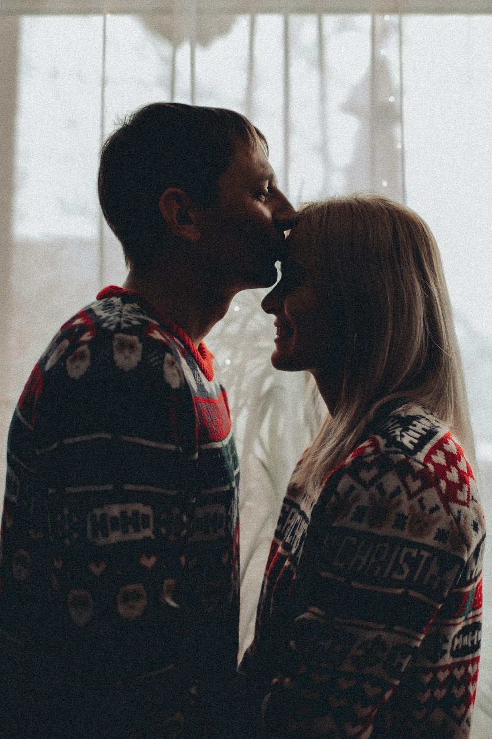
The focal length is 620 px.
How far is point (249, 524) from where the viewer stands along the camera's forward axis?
1758mm

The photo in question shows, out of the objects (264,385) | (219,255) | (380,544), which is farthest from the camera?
(264,385)

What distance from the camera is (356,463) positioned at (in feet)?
2.57

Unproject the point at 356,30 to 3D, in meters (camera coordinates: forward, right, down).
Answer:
(1.82, 0.32, -0.99)

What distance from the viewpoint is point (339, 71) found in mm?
1824

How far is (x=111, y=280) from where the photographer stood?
187cm

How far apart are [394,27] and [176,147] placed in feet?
3.94

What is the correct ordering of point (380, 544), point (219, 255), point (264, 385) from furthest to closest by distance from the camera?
point (264, 385)
point (219, 255)
point (380, 544)

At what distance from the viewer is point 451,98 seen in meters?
1.84

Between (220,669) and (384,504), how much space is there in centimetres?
38

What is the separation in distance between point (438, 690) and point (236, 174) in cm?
81

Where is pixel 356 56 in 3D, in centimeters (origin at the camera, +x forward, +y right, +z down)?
(182, 33, -92)

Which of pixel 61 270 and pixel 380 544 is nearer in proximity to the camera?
pixel 380 544

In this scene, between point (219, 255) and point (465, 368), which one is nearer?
point (219, 255)

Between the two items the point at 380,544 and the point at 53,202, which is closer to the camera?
the point at 380,544

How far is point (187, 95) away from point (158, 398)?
1359 millimetres

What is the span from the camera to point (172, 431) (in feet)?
2.49

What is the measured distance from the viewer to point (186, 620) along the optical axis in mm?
844

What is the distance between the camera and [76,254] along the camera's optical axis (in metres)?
1.87

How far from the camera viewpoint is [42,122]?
1.87 metres

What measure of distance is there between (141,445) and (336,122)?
142 cm

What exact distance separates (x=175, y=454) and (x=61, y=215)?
1337 millimetres

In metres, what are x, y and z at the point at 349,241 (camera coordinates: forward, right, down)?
(0.98, 0.16, -0.20)
